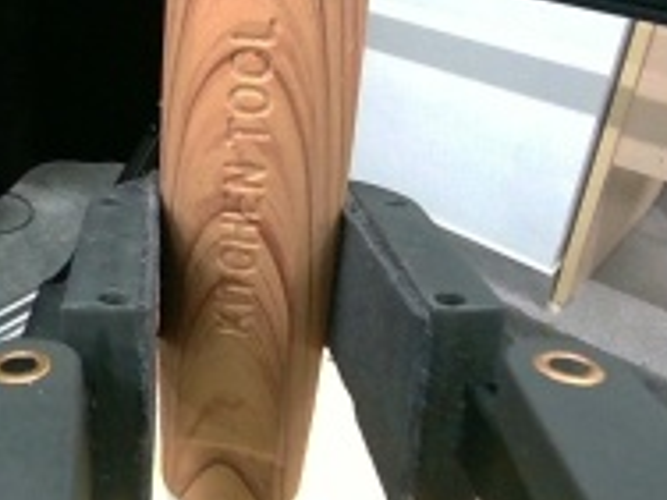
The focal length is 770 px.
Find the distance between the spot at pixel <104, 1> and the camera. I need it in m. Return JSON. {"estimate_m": 1.54}
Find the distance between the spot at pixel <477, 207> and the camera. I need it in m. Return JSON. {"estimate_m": 1.61}
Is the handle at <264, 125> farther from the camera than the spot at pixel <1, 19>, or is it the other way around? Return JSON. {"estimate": "spot at pixel <1, 19>"}
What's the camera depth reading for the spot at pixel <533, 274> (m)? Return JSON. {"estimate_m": 1.61}
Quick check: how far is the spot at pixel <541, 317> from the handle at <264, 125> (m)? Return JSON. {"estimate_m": 1.55}
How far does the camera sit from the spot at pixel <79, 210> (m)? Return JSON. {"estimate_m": 1.76}
